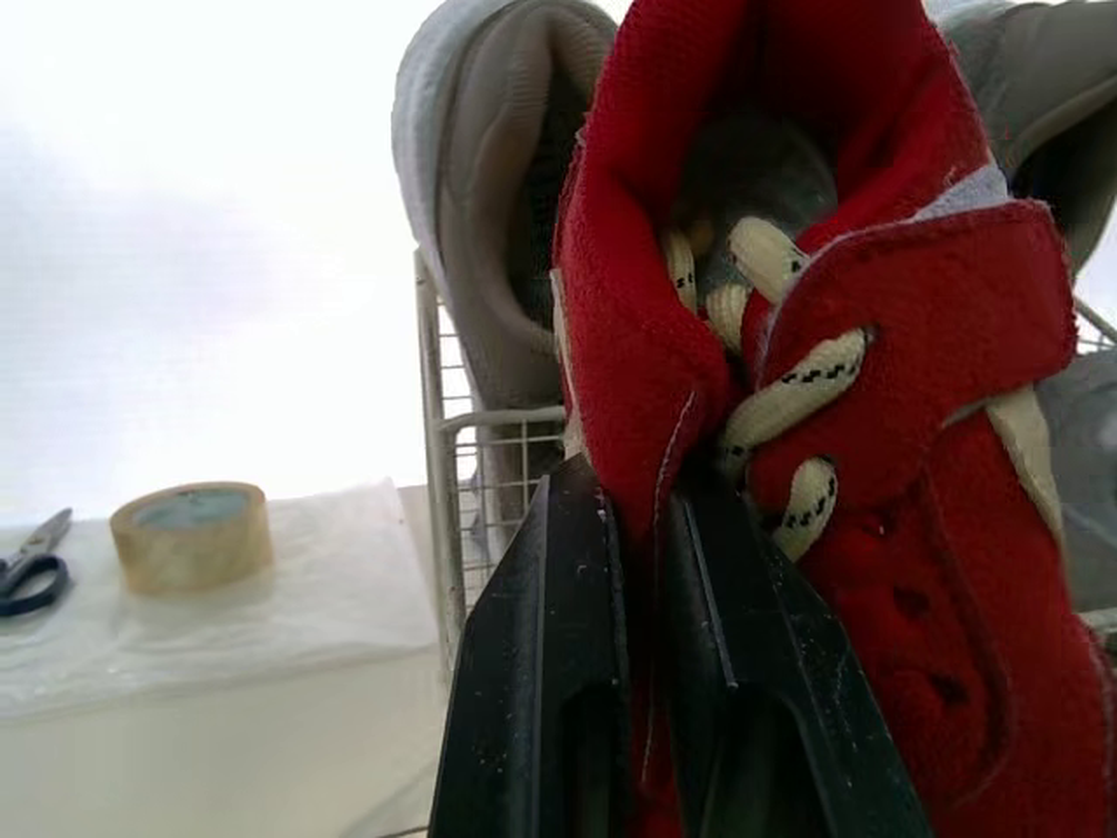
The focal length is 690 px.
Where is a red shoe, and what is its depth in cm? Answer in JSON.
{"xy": [890, 432], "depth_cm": 8.0}
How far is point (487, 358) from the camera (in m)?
0.20
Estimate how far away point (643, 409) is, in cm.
7.9
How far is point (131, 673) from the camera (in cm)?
36.1
